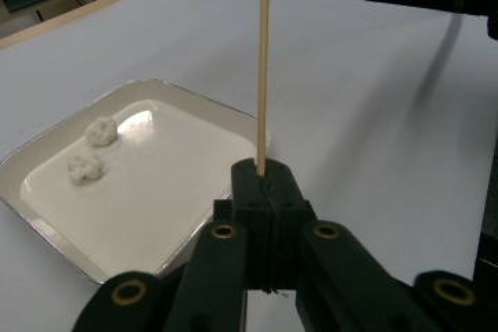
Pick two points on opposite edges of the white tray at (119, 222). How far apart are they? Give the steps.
True size: about 15.1 cm
Edge pixels: (54, 248), (194, 95)
Size in the image = sqrt((194 - 54)^2 + (248 - 95)^2) = 207 px
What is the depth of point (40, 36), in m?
0.392
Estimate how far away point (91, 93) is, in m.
0.294
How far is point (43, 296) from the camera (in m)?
0.161
